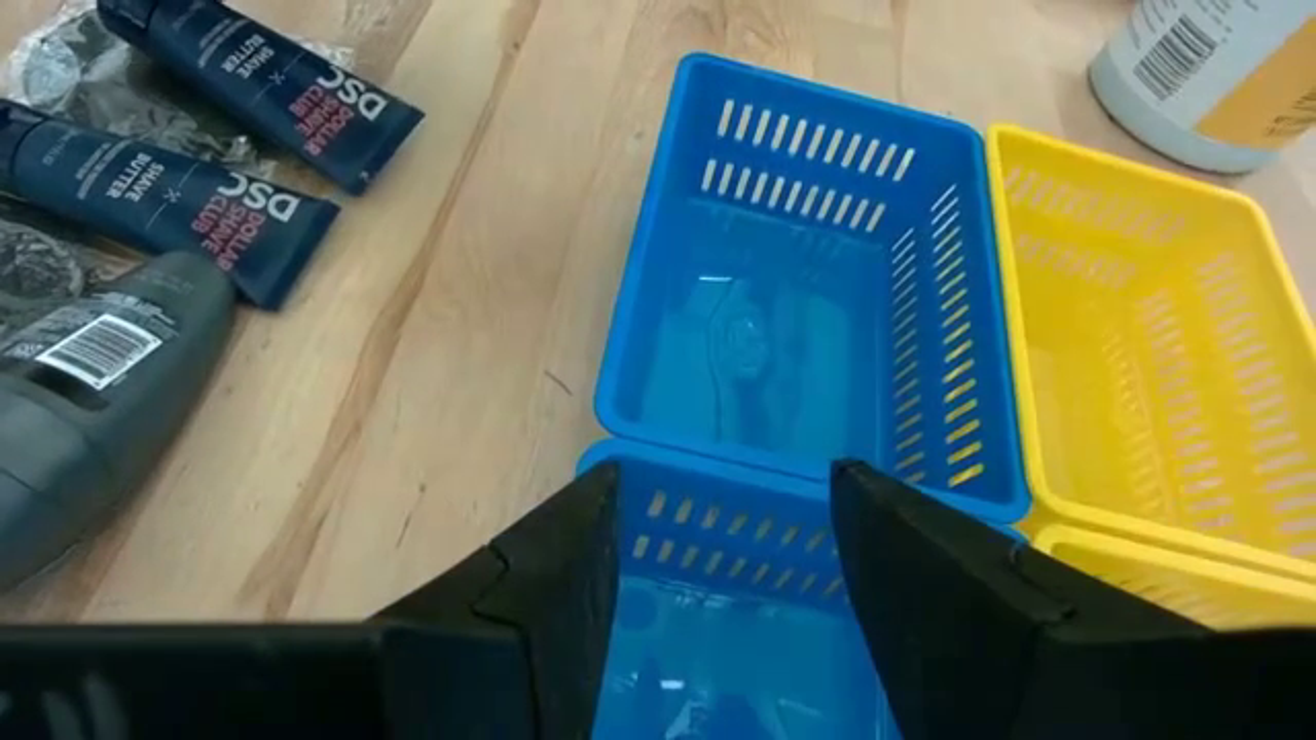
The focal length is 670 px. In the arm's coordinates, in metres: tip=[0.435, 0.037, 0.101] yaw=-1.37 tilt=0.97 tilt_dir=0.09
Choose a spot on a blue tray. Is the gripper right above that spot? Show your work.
Blue tray: pixel (821, 309)
Spot straight below the gripper: (645, 629)
Offset right in the picture: about 0.066 m
Offset up in the picture: about 0.121 m
Picture right, in the arm's axes = (cos(yaw), sin(yaw)) = (cos(-1.37), sin(-1.37)) = (0.199, -0.980)
Picture up, in the arm's axes = (-sin(yaw), cos(yaw)) = (0.980, 0.199)
Move = offset right * picture right + offset up * picture up = 0.066 * (0.199, -0.980) + 0.121 * (0.980, 0.199) = (0.132, -0.041) m
Goal = tip + move = (0.435, 0.037) + (0.132, -0.041) = (0.567, -0.004) m
Distance to move = sqrt(0.132^2 + (-0.041)^2) = 0.138 m
Lined up (within 0.02 m)? 0.138 >= 0.02, so no
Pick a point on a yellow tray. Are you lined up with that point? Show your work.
Yellow tray: pixel (1173, 352)
Spot straight below the gripper: (645, 629)
Offset right in the picture: about 0.202 m
Offset up in the picture: about 0.106 m
Picture right, in the arm's axes = (cos(yaw), sin(yaw)) = (cos(-1.37), sin(-1.37)) = (0.199, -0.980)
Picture up, in the arm's axes = (-sin(yaw), cos(yaw)) = (0.980, 0.199)
Move = offset right * picture right + offset up * picture up = 0.202 * (0.199, -0.980) + 0.106 * (0.980, 0.199) = (0.144, -0.177) m
Goal = tip + move = (0.435, 0.037) + (0.144, -0.177) = (0.579, -0.140) m
Distance to move = sqrt(0.144^2 + (-0.177)^2) = 0.228 m
Lined up (within 0.02 m)? 0.228 >= 0.02, so no
